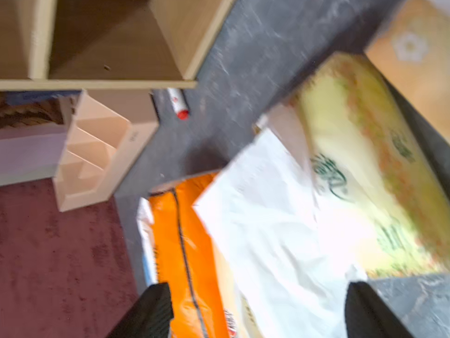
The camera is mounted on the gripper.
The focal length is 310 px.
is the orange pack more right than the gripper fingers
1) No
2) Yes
1
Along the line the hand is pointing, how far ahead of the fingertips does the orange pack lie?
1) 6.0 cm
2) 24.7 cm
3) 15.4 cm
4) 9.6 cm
3
